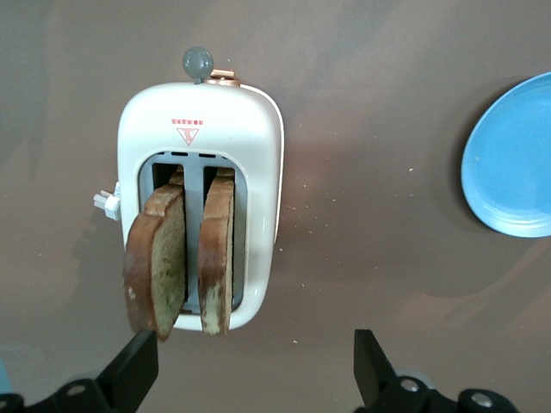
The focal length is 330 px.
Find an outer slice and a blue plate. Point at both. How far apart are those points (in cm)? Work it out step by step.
Outer slice: pixel (215, 261), depth ≈ 21.1 cm
Blue plate: pixel (505, 167), depth ≈ 41.4 cm
Difference across the image ≈ 33.5 cm
Depth difference = 41.4 - 21.1 = 20.3 cm
Distance = √(difference across the image² + depth difference²) = √(33.5² + 20.3²) = 39.2 cm
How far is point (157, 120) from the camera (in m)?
0.252
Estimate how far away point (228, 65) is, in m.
0.388
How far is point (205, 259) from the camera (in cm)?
21.0
